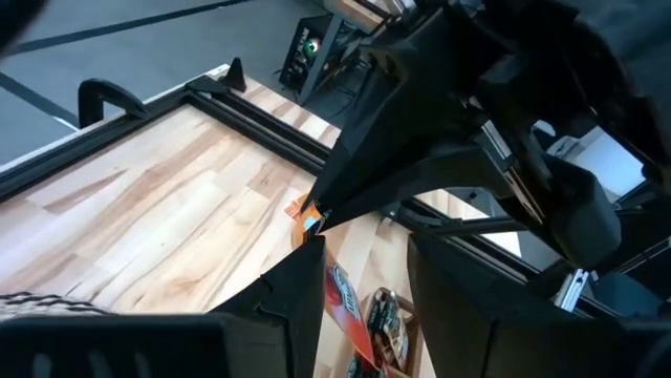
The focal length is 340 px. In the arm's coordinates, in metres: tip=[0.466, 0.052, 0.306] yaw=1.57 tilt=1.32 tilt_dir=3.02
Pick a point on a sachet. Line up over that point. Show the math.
Sachet: pixel (338, 289)
Going straight down, the gripper lands at: (330, 304)
Error right in the image: about 0.003 m
Error up in the image: about 0.008 m
Image right, in the arm's axes = (cos(yaw), sin(yaw)) = (cos(1.57), sin(1.57)) = (0.001, 1.000)
Image up, in the arm's axes = (-sin(yaw), cos(yaw)) = (-1.000, 0.001)
Move = error right * image right + error up * image up = 0.003 * (0.001, 1.000) + 0.008 * (-1.000, 0.001) = (-0.008, 0.003) m
Target = tip + move = (0.466, 0.052) + (-0.008, 0.003) = (0.458, 0.055) m
Distance to move = sqrt((-0.008)^2 + 0.003^2) = 0.009 m
Lined up before the move (within 0.02 m)? 0.009 < 0.02, so yes
